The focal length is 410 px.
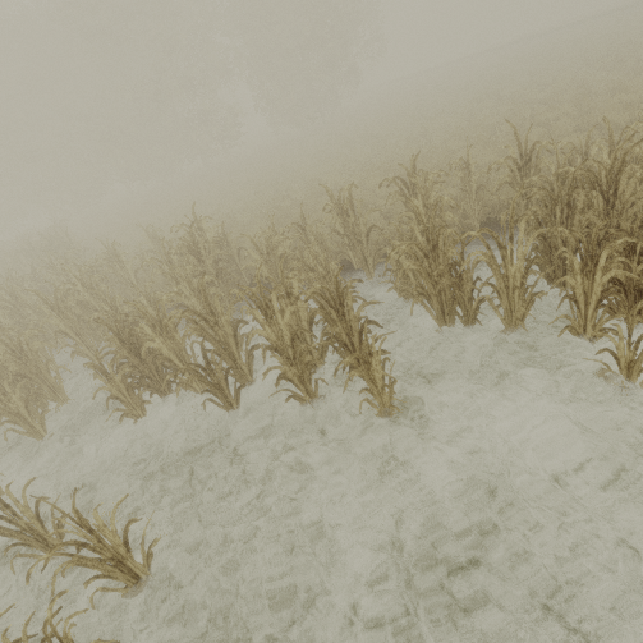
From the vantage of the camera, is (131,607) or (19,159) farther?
(19,159)

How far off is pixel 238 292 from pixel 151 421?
115 inches

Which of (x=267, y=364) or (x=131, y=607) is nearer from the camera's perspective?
(x=131, y=607)

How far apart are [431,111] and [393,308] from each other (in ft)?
59.0

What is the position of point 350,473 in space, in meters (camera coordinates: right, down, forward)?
(0.35, 1.72, 4.66)

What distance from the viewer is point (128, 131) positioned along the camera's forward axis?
2761cm

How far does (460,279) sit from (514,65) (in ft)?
91.0

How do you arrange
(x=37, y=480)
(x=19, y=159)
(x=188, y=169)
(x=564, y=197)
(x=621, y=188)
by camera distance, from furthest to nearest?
(x=188, y=169) → (x=19, y=159) → (x=37, y=480) → (x=564, y=197) → (x=621, y=188)

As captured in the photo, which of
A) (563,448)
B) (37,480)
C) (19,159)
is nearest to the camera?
(563,448)

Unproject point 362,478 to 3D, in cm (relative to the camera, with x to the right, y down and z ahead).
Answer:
(47, 174, 456)

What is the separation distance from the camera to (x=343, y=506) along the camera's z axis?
14.4ft

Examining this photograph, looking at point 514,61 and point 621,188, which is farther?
point 514,61

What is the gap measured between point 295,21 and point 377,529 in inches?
1278

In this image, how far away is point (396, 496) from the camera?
4260 mm

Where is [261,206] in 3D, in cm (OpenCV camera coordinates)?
(-224, -438, 1557)

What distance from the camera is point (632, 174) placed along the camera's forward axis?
4364mm

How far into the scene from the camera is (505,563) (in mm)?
3463

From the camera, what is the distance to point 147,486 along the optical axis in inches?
219

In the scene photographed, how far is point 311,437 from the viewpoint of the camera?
17.3ft

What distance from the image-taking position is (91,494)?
19.1 feet

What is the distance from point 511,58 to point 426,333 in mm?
33892

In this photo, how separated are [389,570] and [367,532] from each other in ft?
1.36

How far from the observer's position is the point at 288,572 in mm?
4037
